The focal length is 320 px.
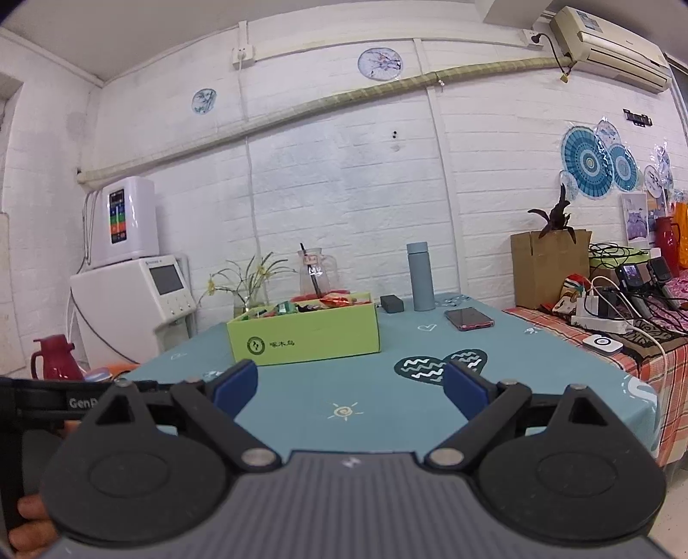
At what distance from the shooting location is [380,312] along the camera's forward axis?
91.1cm

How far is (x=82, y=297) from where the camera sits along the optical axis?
2.793 feet

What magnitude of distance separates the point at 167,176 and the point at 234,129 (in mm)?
336

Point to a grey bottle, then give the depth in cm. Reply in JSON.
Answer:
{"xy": [420, 277], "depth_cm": 85.8}

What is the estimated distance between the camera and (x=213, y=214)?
1066 millimetres

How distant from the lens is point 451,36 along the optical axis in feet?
3.179

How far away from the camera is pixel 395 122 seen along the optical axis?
3.344 ft

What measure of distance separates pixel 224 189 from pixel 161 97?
23.02 inches

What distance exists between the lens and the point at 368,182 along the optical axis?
1047mm

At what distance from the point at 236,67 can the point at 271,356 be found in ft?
3.742

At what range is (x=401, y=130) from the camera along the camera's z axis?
3.356ft

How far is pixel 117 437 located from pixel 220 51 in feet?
4.859

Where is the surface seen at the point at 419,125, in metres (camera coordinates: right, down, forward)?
(0.227, -0.571, 1.019)

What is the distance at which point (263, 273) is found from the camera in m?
0.970

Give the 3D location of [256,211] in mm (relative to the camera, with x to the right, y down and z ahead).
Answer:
(-344, -263, 1063)

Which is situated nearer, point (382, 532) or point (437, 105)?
point (382, 532)

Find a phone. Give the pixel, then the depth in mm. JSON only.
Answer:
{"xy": [469, 319], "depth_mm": 665}

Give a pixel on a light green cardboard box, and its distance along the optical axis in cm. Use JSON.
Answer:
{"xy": [305, 336], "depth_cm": 56.8}

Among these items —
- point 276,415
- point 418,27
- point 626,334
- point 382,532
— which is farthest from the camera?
point 418,27

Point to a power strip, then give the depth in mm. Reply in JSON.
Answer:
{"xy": [602, 323], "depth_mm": 616}
